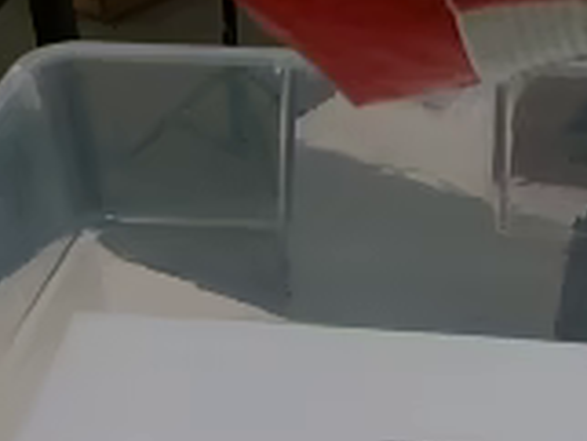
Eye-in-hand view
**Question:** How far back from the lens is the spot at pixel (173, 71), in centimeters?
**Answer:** It's about 41.5 centimeters away.

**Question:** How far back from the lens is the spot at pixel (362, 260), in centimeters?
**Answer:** It's about 44.6 centimeters away.

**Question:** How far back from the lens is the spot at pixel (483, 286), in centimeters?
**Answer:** It's about 44.3 centimeters away.

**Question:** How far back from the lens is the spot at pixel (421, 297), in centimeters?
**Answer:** It's about 44.9 centimeters away.

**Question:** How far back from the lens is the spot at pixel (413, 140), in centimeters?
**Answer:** It's about 41.9 centimeters away.

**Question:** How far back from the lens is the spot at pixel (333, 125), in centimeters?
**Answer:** It's about 42.0 centimeters away.

